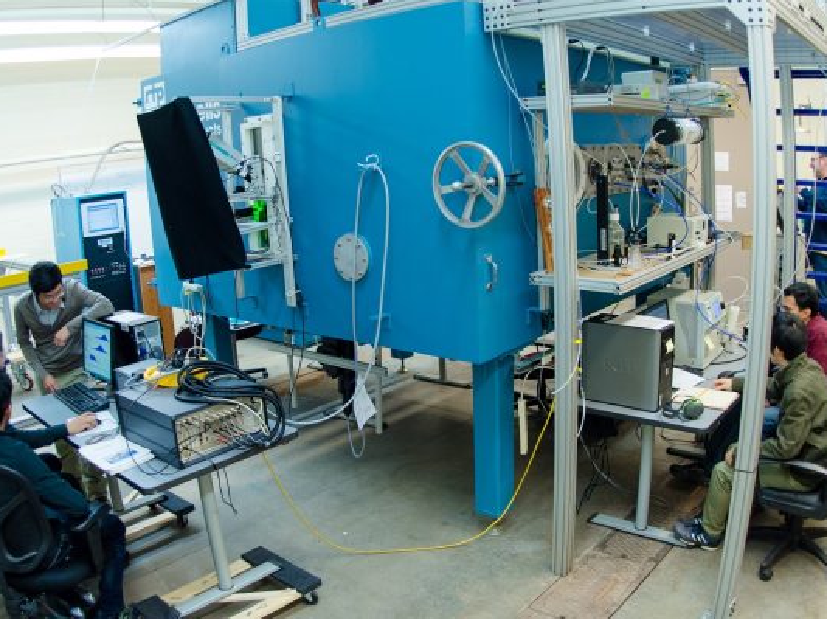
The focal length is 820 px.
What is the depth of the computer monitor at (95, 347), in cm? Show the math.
Edge pixels: (97, 320), (99, 381)
Actual span: about 29.7 cm
Apparent span = sqrt((99 - 97)^2 + (381 - 320)^2) = 61 px
Depth = focal length * actual span / apparent span = 820 * 29.7 / 61 = 399.2 cm
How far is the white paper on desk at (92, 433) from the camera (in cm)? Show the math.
Edge pixels: (67, 438), (117, 423)
Actual span: about 22.2 cm
Apparent span = sqrt((117 - 67)^2 + (438 - 423)^2) = 52 px
Depth = focal length * actual span / apparent span = 820 * 22.2 / 52 = 350.1 cm
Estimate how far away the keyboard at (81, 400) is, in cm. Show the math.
Edge pixels: (57, 399), (104, 394)
Actual span: about 22.2 cm
Apparent span = sqrt((104 - 57)^2 + (399 - 394)^2) = 47 px
Depth = focal length * actual span / apparent span = 820 * 22.2 / 47 = 387.3 cm
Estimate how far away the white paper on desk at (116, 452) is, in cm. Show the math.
Edge pixels: (78, 450), (154, 457)
Actual span: about 29.8 cm
Apparent span = sqrt((154 - 78)^2 + (457 - 450)^2) = 76 px
Depth = focal length * actual span / apparent span = 820 * 29.8 / 76 = 321.5 cm
